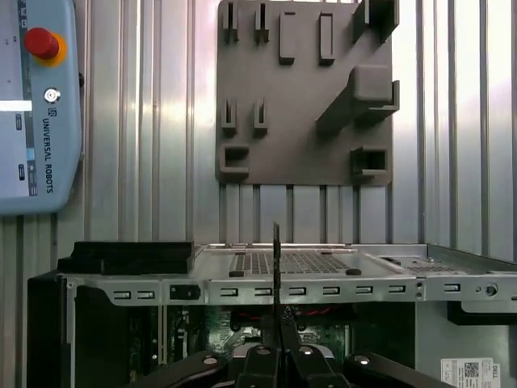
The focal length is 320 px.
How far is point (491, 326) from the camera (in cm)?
22.3
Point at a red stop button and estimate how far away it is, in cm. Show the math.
Position in the image: (40, 42)
Opposite edges: (35, 56), (48, 30)
Span in the image = √((48 − 35)² + (56 − 30)²) = 29 px
Actual span ≈ 2.9 cm
Distance = focal length × actual span ÷ span in the image = 320 × 2.9 ÷ 29 = 32.0 cm
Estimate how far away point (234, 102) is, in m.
0.352
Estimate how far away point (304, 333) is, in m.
0.365
